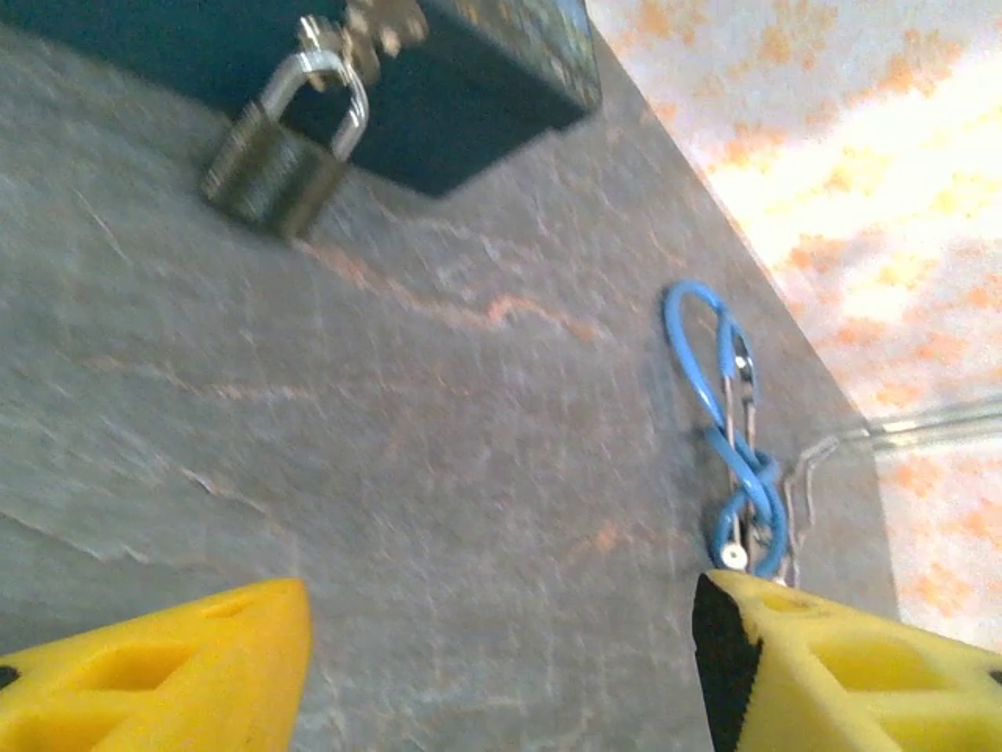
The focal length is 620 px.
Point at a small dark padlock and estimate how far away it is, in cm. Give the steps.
Position in the image: (270, 176)
Edges: (241, 220), (348, 63)
Apparent size = sqrt((348 - 241)**2 + (220 - 63)**2) = 190 px
True size ~ 5.1 cm
Depth = focal length * true size / apparent size = 620 * 5.1 / 190 = 16.6 cm
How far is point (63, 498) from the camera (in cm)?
13.1
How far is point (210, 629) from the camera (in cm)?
7.5
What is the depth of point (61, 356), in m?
0.14
